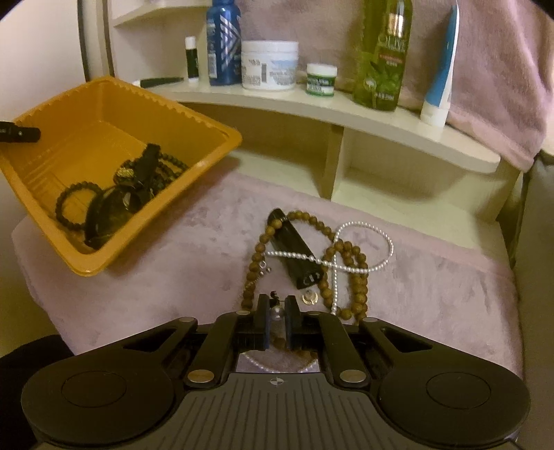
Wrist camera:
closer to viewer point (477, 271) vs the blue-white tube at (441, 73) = blue-white tube at (441, 73)
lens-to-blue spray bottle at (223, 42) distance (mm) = 233
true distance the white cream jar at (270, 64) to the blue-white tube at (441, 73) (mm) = 173
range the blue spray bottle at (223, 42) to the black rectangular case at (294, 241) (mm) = 246
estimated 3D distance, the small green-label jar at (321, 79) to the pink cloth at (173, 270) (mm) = 232
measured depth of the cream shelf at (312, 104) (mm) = 214
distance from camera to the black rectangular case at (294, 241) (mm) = 205
